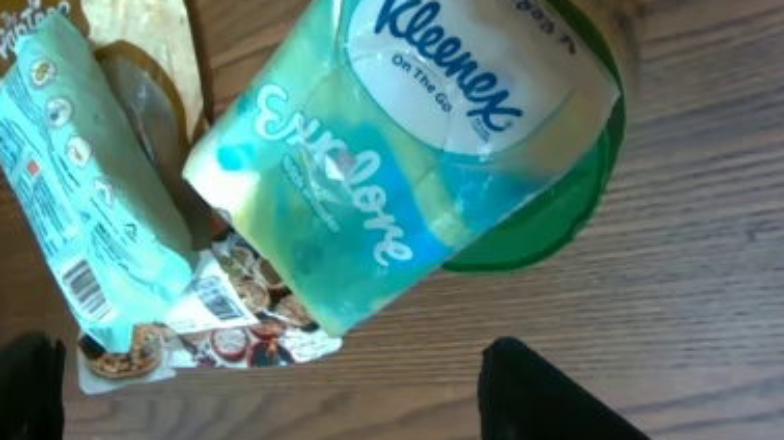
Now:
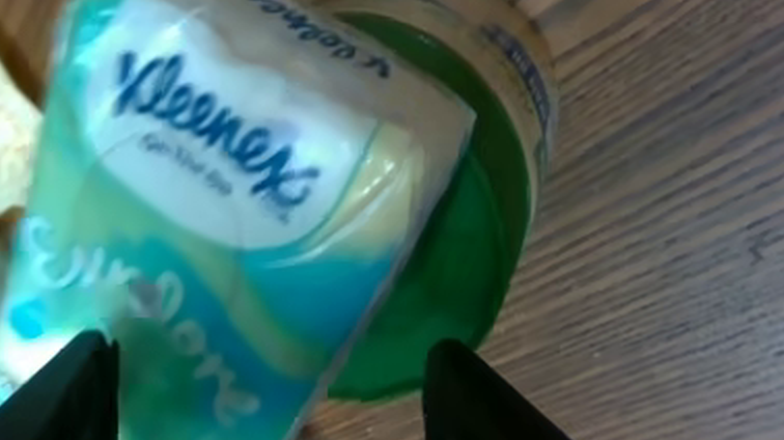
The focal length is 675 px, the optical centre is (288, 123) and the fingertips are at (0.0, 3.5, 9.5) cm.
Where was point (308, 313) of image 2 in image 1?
[473, 204]
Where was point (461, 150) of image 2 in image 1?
[607, 118]
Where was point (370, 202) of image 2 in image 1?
[549, 142]
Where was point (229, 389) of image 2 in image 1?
[392, 240]
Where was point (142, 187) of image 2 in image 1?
[377, 88]
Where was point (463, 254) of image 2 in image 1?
[571, 185]
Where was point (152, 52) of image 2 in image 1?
out of view
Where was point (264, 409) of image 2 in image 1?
[412, 260]
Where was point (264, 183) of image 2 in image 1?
[479, 111]
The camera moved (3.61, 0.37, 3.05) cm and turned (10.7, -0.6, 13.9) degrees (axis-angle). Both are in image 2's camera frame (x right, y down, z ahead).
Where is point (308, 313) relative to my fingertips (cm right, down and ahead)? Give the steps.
Match in image 1: (473, 204)
Lens distortion: small
Corrected for the turn = (473, 204) rotated by (-10.7, 0.6, -13.9) degrees = (517, 285)
Disparity in x = 517 - 308 = 209 px
Pixels from centre = 517 - 288 = 229 px
Depth = (focal length * move right - pixels from centre * move ahead) / disparity = (675 * 3.61 - 229 * 3.05) / 209 = (2436.75 - 698.45) / 209 = 1738.3 / 209 = 8.3 cm
Right of the camera = (x - centre x) * depth / focal length = (308 - 288) * 8.3 / 675 = 0.2 cm
Down from the camera = (y - centre y) * depth / focal length = (313 - 123) * 8.3 / 675 = 2.3 cm
From the fingertips = (right, down, depth) - fingertips = (0.2, 2.3, 8.3) - (0.0, 3.5, 9.5) = (0.2, -1.2, -1.2) cm
Is that point where the fingertips would close? maybe
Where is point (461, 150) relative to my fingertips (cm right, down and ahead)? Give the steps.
Match in image 1: (607, 118)
Lens distortion: small
Corrected for the turn = (607, 118) rotated by (-10.7, 0.6, -13.9) degrees = (622, 165)
Disparity in x = 622 - 461 = 161 px
Pixels from centre = 622 - 288 = 334 px
Depth = (focal length * move right - pixels from centre * move ahead) / disparity = (675 * 3.61 - 334 * 3.05) / 161 = (2436.75 - 1018.7) / 161 = 1418.05 / 161 = 8.8 cm
Right of the camera = (x - centre x) * depth / focal length = (461 - 288) * 8.8 / 675 = 2.3 cm
Down from the camera = (y - centre y) * depth / focal length = (150 - 123) * 8.8 / 675 = 0.4 cm
From the fingertips = (right, down, depth) - fingertips = (2.3, 0.4, 8.8) - (0.0, 3.5, 9.5) = (2.3, -3.1, -0.7) cm
Is that point where the fingertips would close? no
